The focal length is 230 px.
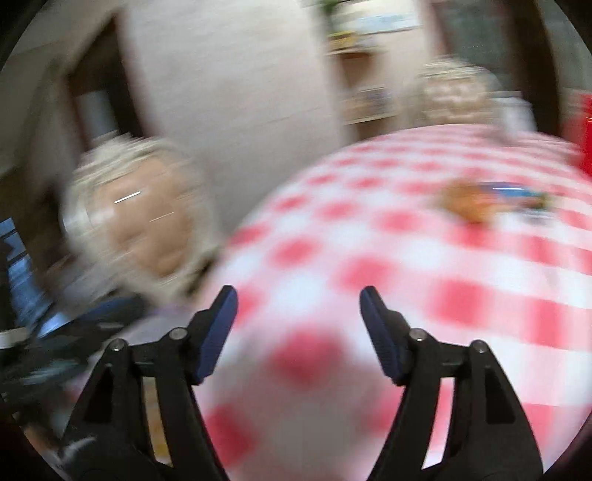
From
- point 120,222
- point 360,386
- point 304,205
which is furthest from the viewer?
point 120,222

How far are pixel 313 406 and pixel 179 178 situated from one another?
32.31 inches

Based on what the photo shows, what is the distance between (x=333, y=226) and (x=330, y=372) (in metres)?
0.210

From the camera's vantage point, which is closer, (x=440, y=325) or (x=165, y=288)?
(x=440, y=325)

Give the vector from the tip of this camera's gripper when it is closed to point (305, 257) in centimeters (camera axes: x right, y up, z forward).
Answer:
(0.8, 0.5, 15.4)

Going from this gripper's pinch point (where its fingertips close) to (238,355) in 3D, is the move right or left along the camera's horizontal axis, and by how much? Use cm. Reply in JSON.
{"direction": "left", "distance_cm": 5.7}

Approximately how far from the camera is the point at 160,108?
957 millimetres

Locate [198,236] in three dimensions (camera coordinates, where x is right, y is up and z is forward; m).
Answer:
(-0.379, -0.019, 0.803)

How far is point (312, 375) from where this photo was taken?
0.504 ft

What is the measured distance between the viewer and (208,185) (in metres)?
1.177

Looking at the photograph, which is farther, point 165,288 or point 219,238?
point 219,238

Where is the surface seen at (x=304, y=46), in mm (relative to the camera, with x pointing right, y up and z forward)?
(27, 796, 738)

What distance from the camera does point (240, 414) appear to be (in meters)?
0.134

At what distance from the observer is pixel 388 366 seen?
0.069 m

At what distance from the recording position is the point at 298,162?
1.046 m

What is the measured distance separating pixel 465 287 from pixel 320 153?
3.064 ft

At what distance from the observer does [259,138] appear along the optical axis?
100.6cm

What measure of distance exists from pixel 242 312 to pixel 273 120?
3.067ft

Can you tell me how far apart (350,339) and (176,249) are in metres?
0.675

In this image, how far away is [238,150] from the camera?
105.0 centimetres

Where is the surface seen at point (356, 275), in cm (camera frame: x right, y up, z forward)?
(6.2, -4.6, 23.3)

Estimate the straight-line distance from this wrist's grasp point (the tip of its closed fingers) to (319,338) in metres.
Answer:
0.080

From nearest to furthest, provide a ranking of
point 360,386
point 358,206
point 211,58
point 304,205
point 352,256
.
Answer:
1. point 360,386
2. point 352,256
3. point 358,206
4. point 304,205
5. point 211,58

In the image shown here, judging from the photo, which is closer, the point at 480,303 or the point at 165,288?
the point at 480,303

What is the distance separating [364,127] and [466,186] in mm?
1029

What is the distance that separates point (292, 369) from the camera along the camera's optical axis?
0.163 meters

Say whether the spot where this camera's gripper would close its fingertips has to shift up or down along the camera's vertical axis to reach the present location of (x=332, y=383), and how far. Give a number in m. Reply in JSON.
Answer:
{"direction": "down", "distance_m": 0.079}
